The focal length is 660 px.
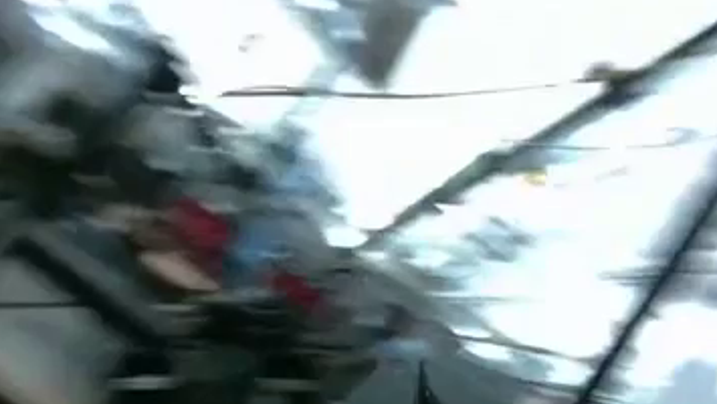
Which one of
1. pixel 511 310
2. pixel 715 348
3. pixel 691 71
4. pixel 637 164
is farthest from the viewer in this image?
pixel 511 310

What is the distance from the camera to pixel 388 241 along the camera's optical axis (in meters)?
3.829

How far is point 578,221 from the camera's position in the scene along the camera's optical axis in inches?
121.41

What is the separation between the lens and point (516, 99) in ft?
11.497

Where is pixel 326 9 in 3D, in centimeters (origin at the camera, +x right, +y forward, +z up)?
(-18.1, 379.3, 106.9)

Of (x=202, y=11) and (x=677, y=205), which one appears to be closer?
(x=677, y=205)

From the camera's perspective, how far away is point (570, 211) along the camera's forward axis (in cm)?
313.3

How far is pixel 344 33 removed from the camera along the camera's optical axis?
12.420ft

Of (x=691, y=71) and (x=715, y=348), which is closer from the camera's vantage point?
(x=715, y=348)

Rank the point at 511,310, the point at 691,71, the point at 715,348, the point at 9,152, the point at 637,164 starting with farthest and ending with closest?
the point at 9,152 > the point at 511,310 > the point at 637,164 > the point at 691,71 > the point at 715,348

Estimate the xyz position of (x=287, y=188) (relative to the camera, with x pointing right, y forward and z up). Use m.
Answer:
(-0.421, 3.938, 0.070)

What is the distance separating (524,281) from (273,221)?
151.2 centimetres

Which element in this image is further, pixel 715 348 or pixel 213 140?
pixel 213 140

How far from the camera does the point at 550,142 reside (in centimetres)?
326.3

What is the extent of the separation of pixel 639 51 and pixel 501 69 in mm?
725

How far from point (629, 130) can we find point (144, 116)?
2.606 m

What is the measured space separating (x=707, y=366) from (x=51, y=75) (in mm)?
3619

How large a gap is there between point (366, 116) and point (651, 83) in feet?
5.045

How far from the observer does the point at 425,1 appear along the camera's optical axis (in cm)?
354.6

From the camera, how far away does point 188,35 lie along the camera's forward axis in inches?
151.21

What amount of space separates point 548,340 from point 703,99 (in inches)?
48.63

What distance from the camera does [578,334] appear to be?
2.953 meters

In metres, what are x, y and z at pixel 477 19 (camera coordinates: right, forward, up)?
(0.610, 3.461, 0.926)
